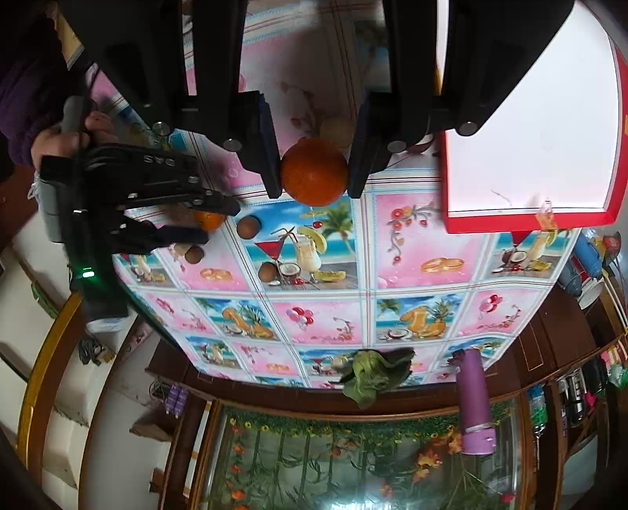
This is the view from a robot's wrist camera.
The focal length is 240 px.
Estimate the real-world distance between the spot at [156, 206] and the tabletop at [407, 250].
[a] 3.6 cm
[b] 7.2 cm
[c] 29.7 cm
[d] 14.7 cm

c

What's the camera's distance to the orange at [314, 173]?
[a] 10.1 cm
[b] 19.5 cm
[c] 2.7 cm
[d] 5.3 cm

a

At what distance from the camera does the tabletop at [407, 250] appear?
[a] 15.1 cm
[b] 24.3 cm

b

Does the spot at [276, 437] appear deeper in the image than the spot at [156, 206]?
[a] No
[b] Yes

b

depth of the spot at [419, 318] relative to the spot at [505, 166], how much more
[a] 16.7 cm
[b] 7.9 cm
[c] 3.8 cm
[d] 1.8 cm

a

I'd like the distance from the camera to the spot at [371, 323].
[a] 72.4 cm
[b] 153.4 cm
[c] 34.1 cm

c

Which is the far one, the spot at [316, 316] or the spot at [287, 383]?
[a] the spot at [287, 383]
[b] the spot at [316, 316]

a

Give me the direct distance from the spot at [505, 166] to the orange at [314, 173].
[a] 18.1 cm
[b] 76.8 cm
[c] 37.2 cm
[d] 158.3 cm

a

